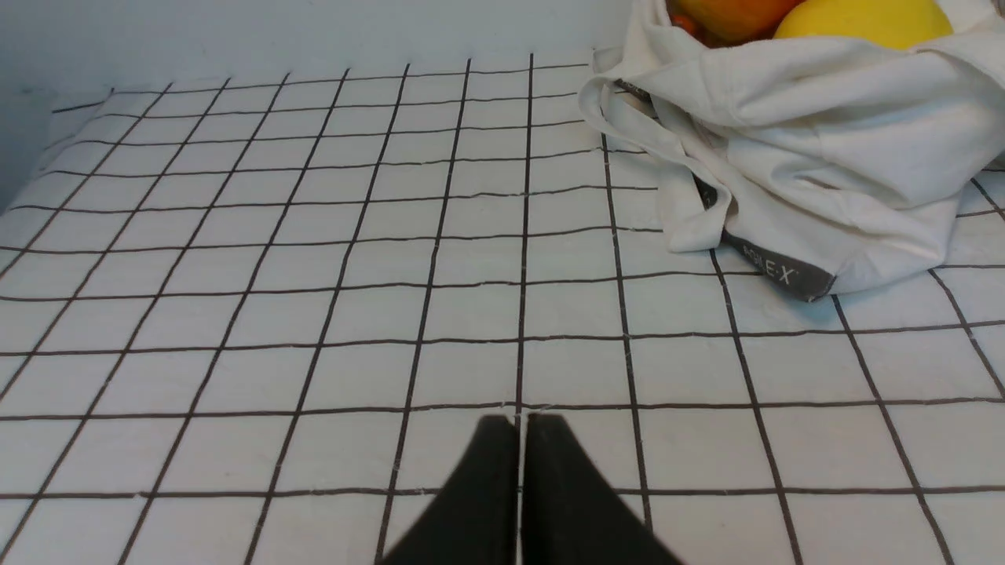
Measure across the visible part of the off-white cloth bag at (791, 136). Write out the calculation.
True span ~ 12.0 cm
Endpoints: (791, 39), (791, 293)
Span in pixels = 293 - 39 = 254 px
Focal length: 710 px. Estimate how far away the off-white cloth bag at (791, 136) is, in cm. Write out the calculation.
Distance = focal length * true span / span in pixels = 710 * 12.0 / 254 = 33.5 cm
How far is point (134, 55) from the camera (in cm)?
55.8
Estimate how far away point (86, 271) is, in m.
0.394
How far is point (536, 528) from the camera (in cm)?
9.2
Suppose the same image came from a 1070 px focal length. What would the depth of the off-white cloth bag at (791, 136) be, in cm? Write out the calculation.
Distance = focal length * true span / span in pixels = 1070 * 12.0 / 254 = 50.6 cm
